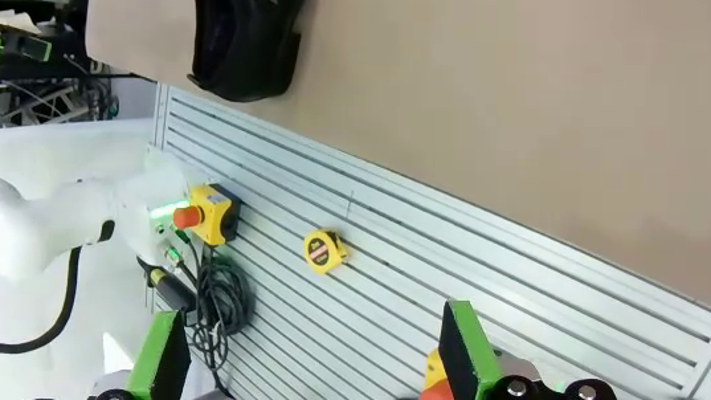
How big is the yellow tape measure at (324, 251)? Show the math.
Real size ≈ 5.6 cm
Edges: (312, 233), (334, 266)
Apparent size = √((334 − 312)² + (266 − 233)²) = 40 px
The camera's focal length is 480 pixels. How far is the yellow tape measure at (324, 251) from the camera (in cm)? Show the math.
Distance from the camera = focal length × real size / apparent size = 480 × 5.6 / 40 = 67.2 cm
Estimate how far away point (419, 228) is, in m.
0.57
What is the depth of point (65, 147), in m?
1.78
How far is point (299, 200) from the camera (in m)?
0.70
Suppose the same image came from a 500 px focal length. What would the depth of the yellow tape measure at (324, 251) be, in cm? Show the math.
Distance from the camera = focal length × real size / apparent size = 500 × 5.6 / 40 = 70.0 cm
